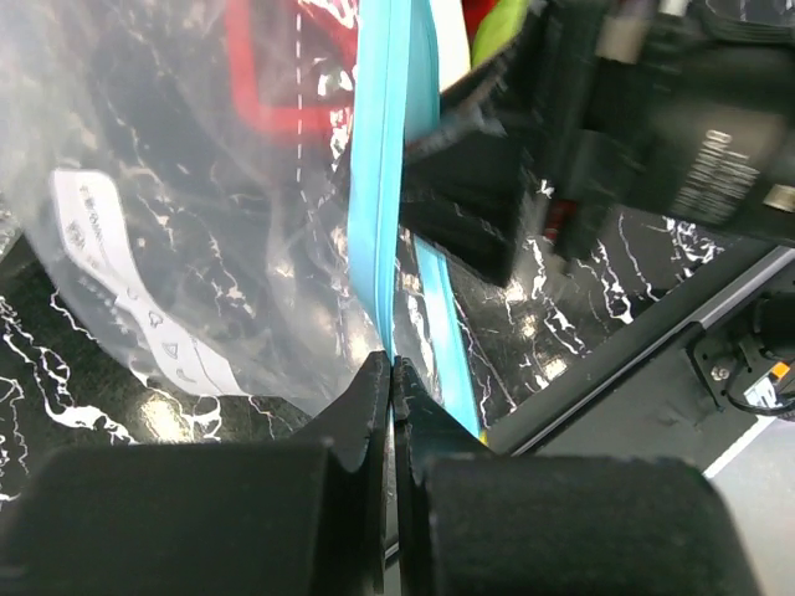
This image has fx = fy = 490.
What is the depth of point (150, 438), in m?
0.327
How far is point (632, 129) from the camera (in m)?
0.126
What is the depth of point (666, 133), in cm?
13.3
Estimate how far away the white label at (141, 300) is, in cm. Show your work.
True size ≈ 17.8 cm
Edges: (58, 169), (202, 395)
Apparent size = √((202 - 58)² + (395 - 169)²) = 268 px
Depth = focal length × true size / apparent size = 490 × 17.8 / 268 = 32.5 cm
